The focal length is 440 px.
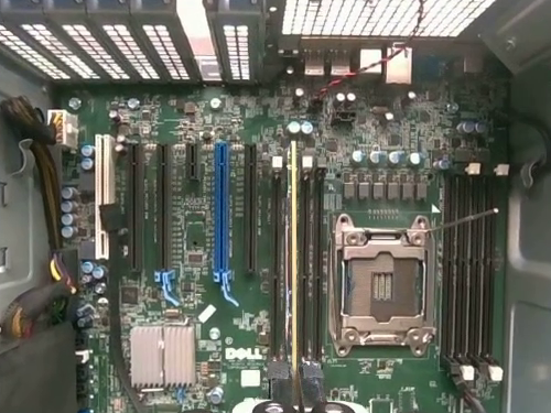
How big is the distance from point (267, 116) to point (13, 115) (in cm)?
15.9

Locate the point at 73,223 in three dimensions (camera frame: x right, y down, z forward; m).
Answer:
(-0.143, 0.012, 0.301)

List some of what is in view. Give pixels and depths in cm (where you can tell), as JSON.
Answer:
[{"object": "square silver socket", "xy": [381, 284], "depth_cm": 31.2}, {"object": "green board", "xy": [201, 329], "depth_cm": 30.8}, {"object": "ram", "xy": [295, 274]}]

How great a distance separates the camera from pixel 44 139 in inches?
10.06

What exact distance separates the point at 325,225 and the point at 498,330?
0.494 feet

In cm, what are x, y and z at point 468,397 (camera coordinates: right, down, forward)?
(13.1, 12.9, 28.7)

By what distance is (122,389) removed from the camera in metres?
0.304

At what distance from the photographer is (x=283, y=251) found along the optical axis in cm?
31.0

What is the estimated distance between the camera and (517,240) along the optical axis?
0.314m

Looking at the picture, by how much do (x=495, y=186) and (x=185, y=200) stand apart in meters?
0.224

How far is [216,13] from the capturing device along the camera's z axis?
0.679 ft

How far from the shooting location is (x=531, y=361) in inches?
11.31

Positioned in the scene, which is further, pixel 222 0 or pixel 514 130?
pixel 514 130

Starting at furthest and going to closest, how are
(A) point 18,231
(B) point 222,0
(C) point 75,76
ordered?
(C) point 75,76 → (A) point 18,231 → (B) point 222,0

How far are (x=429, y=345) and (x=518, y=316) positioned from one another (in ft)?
0.211

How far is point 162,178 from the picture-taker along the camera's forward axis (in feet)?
0.993

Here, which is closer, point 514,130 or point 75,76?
point 75,76

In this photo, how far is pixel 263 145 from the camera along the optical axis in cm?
31.4
